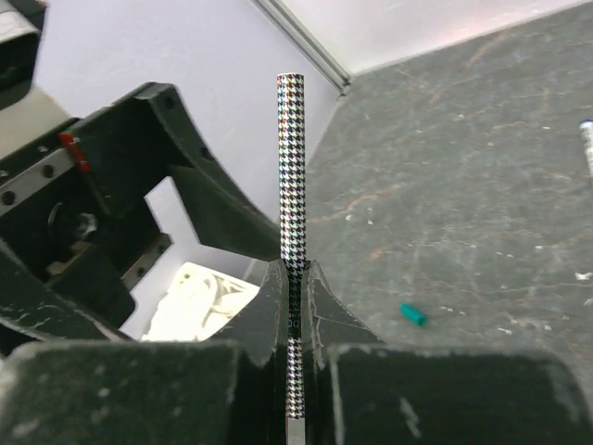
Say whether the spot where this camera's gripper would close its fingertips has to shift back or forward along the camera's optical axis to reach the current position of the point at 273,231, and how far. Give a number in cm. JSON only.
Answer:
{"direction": "forward", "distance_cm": 7.5}

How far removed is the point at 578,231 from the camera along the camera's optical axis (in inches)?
13.61

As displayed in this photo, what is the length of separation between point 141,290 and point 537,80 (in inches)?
26.24

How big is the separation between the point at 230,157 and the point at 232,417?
29.76 inches

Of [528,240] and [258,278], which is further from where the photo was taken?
[258,278]

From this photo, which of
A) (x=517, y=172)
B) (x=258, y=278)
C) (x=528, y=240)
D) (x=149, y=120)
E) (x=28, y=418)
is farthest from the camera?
(x=258, y=278)

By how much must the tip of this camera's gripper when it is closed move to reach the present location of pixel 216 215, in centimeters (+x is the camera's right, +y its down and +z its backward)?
(-4.7, -2.1, -8.5)

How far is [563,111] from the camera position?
418 millimetres

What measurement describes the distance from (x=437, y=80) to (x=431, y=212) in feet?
0.811

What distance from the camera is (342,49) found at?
0.807 meters

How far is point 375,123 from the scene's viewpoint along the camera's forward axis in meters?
0.668

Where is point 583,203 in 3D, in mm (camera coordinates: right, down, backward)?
(259, -17, -355)

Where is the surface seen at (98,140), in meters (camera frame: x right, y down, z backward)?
(-0.094, -0.039, -0.191)

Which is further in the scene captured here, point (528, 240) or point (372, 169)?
point (372, 169)

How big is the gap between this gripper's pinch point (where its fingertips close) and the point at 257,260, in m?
0.579

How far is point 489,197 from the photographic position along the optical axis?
0.431 meters

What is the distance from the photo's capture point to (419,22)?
0.657m

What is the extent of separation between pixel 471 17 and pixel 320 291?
2.112 ft

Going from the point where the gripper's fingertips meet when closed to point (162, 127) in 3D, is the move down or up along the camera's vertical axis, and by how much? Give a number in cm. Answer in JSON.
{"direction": "up", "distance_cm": 6.7}

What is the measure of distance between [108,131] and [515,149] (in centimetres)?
41.5

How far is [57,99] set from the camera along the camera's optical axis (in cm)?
60.2

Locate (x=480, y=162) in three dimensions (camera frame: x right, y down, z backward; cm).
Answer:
(21.6, -7.0, -46.5)

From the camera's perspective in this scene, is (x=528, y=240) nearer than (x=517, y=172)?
Yes

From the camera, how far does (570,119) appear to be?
1.342 feet

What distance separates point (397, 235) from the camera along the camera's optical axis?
0.502 meters

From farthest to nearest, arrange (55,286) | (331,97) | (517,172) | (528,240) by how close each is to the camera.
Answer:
(331,97) → (517,172) → (528,240) → (55,286)
